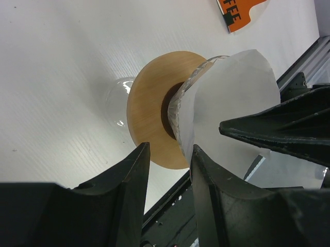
The lateral offset of the wooden collar @ (147, 92) from the gripper fingertips is 0.02m to the left.
